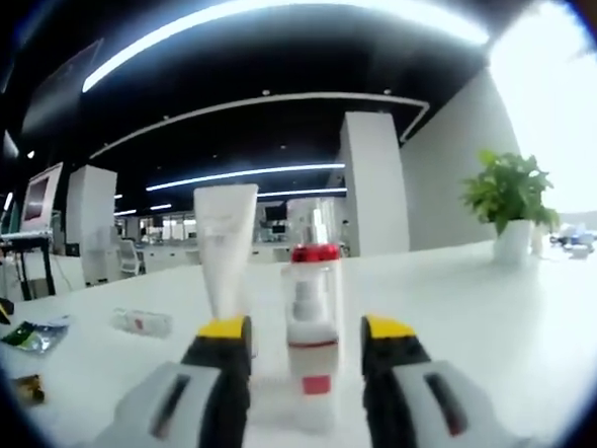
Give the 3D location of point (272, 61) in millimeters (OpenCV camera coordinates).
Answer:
(-291, -1751, 1790)

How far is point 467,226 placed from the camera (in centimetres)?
188.7

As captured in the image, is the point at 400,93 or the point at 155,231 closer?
the point at 400,93

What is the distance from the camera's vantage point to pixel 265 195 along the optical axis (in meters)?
4.955

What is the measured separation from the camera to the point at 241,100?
2395 mm

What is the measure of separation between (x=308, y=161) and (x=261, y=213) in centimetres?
160.4

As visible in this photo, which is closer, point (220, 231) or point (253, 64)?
point (220, 231)

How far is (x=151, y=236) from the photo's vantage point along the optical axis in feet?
14.160

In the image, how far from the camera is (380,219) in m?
2.543

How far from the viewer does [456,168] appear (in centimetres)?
202.0

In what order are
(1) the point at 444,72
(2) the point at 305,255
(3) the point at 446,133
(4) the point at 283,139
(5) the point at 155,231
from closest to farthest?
(2) the point at 305,255 → (1) the point at 444,72 → (3) the point at 446,133 → (4) the point at 283,139 → (5) the point at 155,231

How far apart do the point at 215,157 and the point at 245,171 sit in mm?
909

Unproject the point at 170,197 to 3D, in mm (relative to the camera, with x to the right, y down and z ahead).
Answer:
(-3127, -659, 4496)

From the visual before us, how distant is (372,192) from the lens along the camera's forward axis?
8.433 feet

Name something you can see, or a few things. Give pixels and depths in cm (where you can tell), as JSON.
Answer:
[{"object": "potted plant", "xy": [508, 212]}, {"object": "clear bottle", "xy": [312, 336]}, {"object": "white tabletop", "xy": [508, 330]}, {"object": "small white bottle", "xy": [141, 321], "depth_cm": 23.1}, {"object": "white tube", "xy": [225, 259], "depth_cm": 15.9}]

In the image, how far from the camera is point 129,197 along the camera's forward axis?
171.46 inches

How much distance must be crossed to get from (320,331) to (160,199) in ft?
18.509

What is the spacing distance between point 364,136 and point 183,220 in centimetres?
421.7
